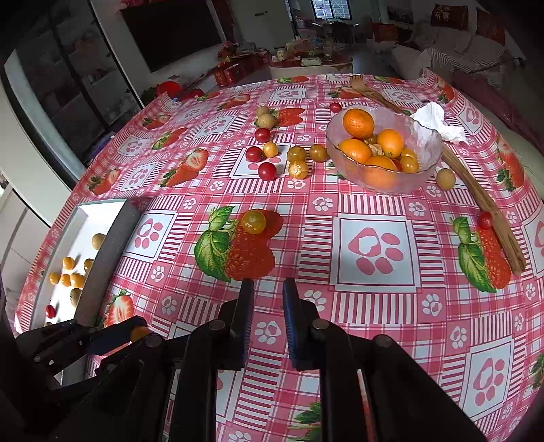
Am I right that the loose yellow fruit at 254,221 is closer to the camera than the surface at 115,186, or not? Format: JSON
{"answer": true}

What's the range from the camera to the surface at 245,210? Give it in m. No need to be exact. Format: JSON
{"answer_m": 0.21}

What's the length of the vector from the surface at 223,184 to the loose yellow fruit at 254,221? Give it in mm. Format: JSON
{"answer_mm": 91}

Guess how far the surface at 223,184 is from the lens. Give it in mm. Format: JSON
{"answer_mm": 247}

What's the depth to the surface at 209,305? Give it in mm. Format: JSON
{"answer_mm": 165}

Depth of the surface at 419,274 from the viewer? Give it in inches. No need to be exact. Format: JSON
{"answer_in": 5}

